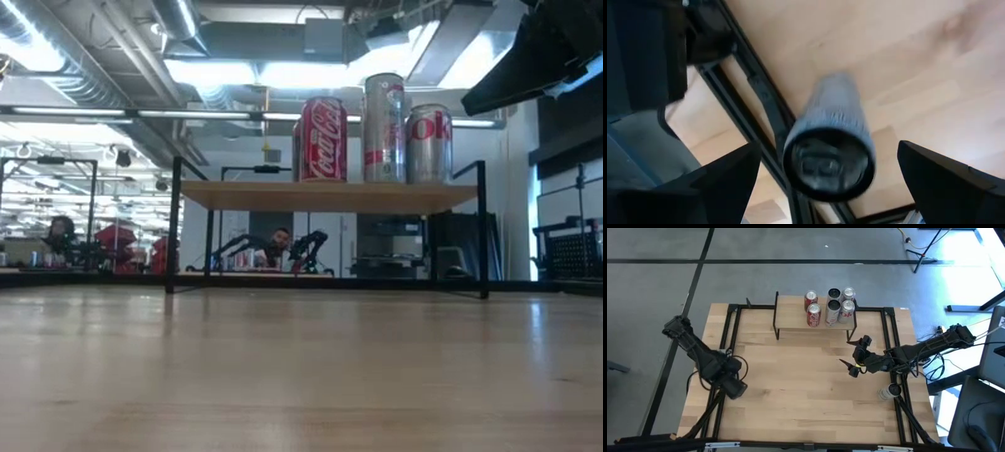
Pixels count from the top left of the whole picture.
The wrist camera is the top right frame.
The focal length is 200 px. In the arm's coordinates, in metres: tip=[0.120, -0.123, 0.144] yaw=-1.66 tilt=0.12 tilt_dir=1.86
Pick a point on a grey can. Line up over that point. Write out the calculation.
Grey can: at (828, 124)
Going straight down, the gripper lands at: (827, 135)
Gap right in the picture ≈ 0.001 m
Gap up in the picture ≈ 0.006 m
Picture right, in the arm's axes = (cos(yaw), sin(yaw)) = (cos(-1.66), sin(-1.66)) = (-0.089, -0.996)
Picture up, in the arm's axes = (-sin(yaw), cos(yaw)) = (0.996, -0.089)
Move = gap right × picture right + gap up × picture up = 0.001 × (-0.089, -0.996) + 0.006 × (0.996, -0.089) = (0.006, -0.002) m
Target = tip + move = (0.120, -0.123) + (0.006, -0.002) = (0.126, -0.125) m
Length of the move = √(0.006² + (-0.002)²) = 0.006 m
Lined up before moving (within 0.02 m)? 0.006 < 0.02, so yes
